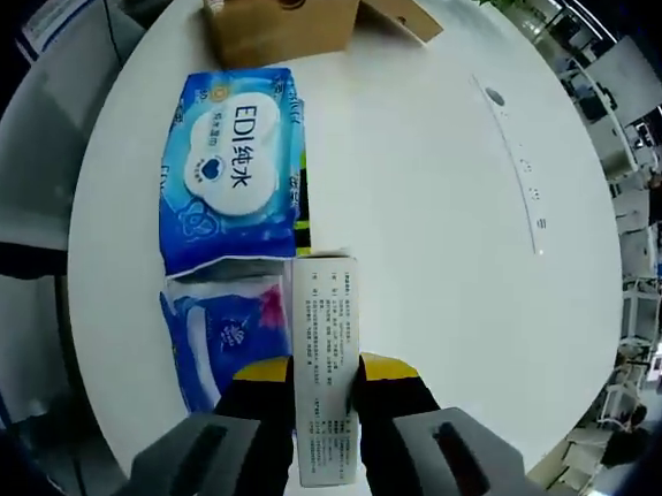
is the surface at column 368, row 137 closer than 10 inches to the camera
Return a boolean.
true

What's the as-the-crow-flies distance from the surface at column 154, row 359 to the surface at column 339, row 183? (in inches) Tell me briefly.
Somewhere around 9.1 inches.

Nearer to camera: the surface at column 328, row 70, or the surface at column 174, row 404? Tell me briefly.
The surface at column 174, row 404 is in front.

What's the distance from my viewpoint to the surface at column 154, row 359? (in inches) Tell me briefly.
About 6.2 inches.

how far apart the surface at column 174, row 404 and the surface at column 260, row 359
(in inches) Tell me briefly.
Close to 5.2 inches.

